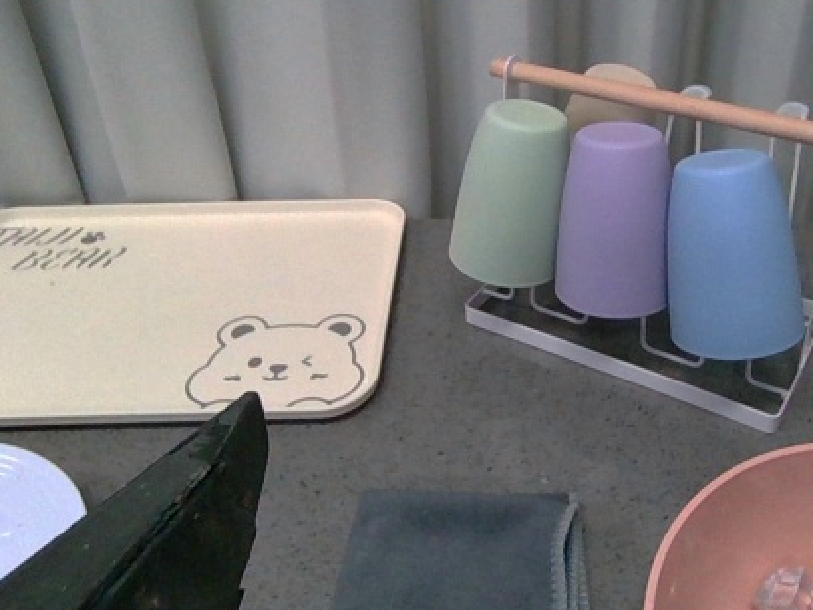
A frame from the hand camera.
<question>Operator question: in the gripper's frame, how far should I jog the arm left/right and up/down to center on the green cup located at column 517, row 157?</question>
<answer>Left: 0.006 meters, down: 0.132 meters.</answer>
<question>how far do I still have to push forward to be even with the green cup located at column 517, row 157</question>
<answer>Roughly 0.367 meters.</answer>
